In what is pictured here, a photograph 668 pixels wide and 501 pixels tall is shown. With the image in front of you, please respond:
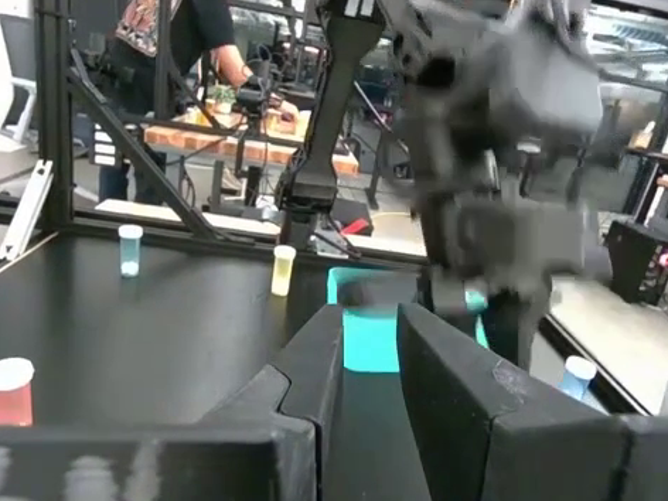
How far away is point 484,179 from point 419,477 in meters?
0.239

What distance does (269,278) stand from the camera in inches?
26.02

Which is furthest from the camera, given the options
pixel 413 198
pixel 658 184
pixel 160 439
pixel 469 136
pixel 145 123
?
pixel 658 184

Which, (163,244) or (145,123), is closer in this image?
(163,244)

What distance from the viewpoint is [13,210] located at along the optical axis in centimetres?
69.3

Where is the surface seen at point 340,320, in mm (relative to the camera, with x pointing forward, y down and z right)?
(97, 15, 1)

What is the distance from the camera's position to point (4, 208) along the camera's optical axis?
0.693m

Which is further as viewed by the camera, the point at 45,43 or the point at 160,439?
the point at 45,43

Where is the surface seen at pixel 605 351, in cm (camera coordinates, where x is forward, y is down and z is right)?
(235.7, 51.9, 138.9)

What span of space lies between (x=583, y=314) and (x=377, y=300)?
2931mm

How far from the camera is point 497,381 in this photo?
6.9 centimetres

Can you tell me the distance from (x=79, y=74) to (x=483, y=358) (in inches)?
27.79

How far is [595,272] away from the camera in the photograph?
300mm

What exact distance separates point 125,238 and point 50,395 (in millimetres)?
241

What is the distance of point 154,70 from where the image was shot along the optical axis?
5.583 feet

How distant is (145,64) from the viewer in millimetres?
1729

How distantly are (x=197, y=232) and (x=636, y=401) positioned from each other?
603 millimetres

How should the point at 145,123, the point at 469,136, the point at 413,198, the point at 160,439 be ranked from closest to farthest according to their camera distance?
the point at 160,439, the point at 469,136, the point at 413,198, the point at 145,123

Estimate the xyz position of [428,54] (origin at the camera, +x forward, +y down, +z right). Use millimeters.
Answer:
(292, -124, 60)

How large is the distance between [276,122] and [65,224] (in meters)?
1.262

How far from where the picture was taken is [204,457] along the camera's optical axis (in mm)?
34

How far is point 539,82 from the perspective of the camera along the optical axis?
231mm

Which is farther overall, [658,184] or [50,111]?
[658,184]
